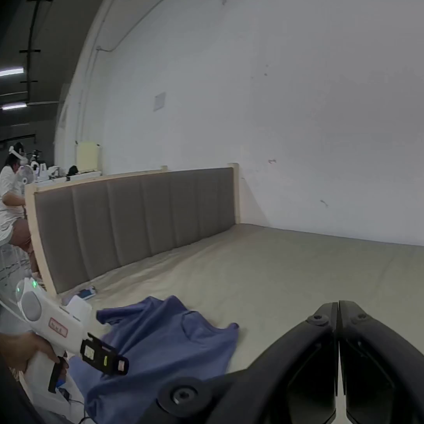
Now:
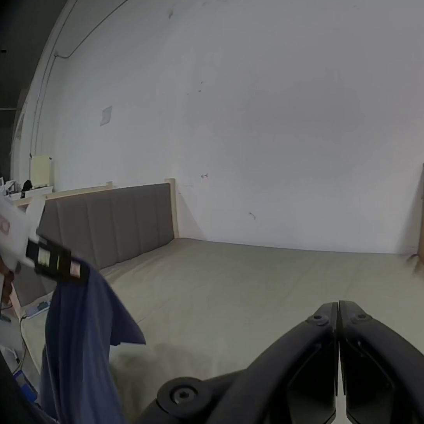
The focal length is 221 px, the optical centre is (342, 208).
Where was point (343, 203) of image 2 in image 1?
[423, 194]
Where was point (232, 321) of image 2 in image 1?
hidden
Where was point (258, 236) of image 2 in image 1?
[329, 225]
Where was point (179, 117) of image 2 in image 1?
[243, 100]
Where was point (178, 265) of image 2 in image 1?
[246, 253]
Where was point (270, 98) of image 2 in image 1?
[345, 82]
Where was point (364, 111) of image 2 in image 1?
out of view
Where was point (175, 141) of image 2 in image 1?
[239, 124]
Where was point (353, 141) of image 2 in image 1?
out of view
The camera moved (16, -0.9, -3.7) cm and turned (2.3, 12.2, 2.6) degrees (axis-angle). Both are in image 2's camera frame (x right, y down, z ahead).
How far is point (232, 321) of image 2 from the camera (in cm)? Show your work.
Same point in image 1: hidden, so can't triangulate
Estimated depth ≈ 51.8 cm
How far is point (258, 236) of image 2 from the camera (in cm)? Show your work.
Same point in image 1: (329, 225)
Lens distortion: too large to triangulate
Estimated depth ≈ 120.0 cm
